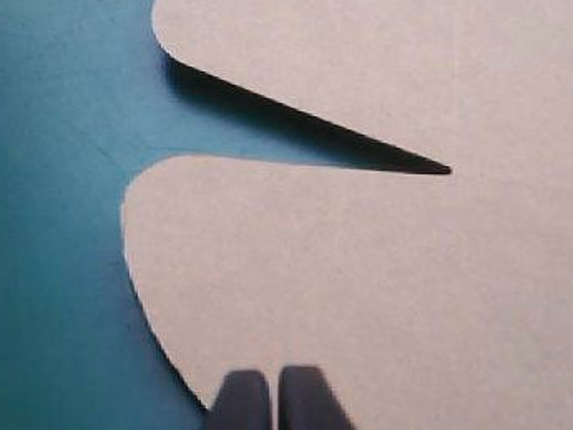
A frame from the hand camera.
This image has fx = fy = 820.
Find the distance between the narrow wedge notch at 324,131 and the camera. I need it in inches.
10.0
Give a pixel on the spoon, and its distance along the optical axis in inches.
not in frame
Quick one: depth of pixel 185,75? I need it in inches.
10.4
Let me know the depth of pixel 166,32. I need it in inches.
10.7
